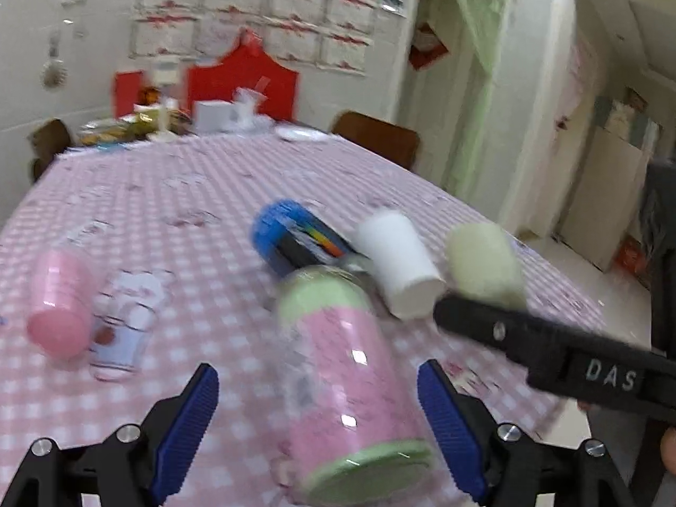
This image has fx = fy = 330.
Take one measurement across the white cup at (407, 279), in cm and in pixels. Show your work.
True size: about 10.9 cm
Edges: (372, 214), (428, 316)
Apparent size = sqrt((428 - 372)^2 + (316 - 214)^2) = 116 px
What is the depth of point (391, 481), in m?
0.119
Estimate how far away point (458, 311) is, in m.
0.128
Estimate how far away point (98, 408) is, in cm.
16.5
